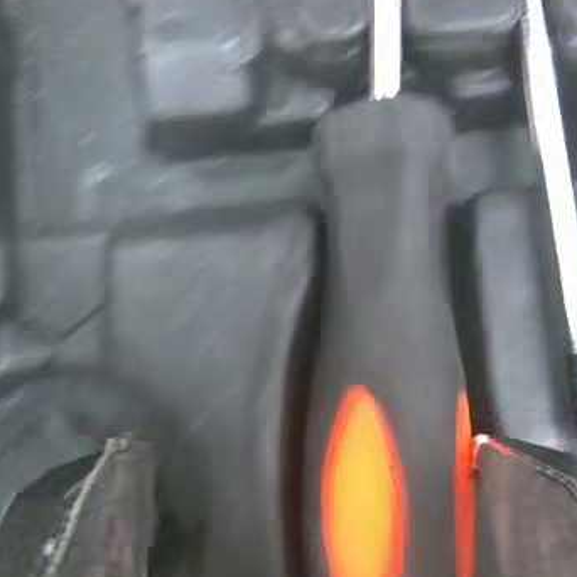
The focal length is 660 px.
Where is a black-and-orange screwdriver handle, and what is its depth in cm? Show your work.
Location: (377, 488)
Edges: (312, 408), (465, 402)
Size in the image = sqrt((465 - 312)^2 + (408 - 402)^2) = 153 px
Real size ≈ 2.1 cm
Depth = focal length * real size / size in the image = 660 * 2.1 / 153 = 9.1 cm
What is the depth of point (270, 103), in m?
0.113
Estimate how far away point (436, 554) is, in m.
0.087
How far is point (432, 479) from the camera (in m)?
0.088
